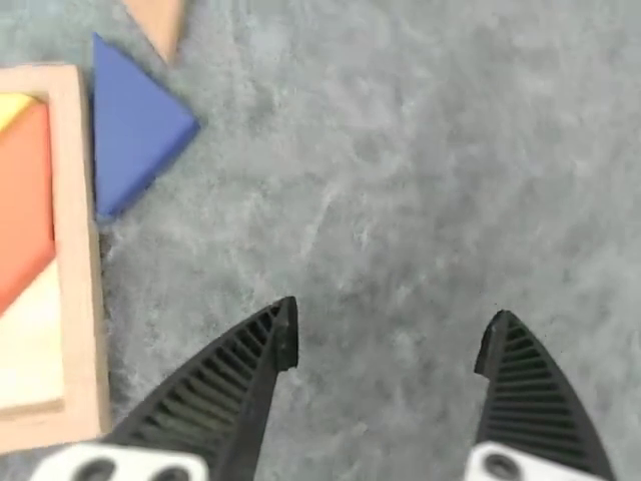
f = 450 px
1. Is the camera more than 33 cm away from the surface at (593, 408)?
Nope
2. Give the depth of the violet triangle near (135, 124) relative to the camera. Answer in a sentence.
The violet triangle near (135, 124) sits about 15.6 cm away.
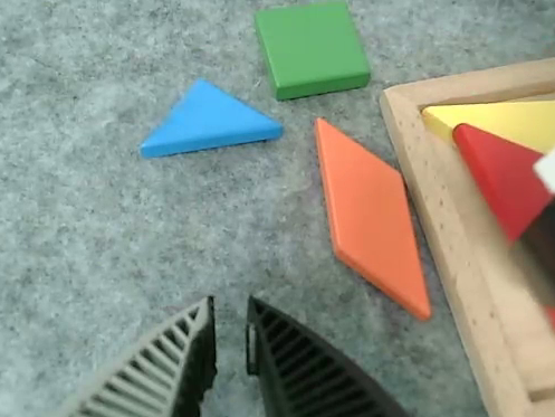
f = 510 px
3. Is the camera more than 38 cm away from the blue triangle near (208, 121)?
Nope
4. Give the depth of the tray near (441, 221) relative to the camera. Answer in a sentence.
The tray near (441, 221) sits about 15.5 cm away.
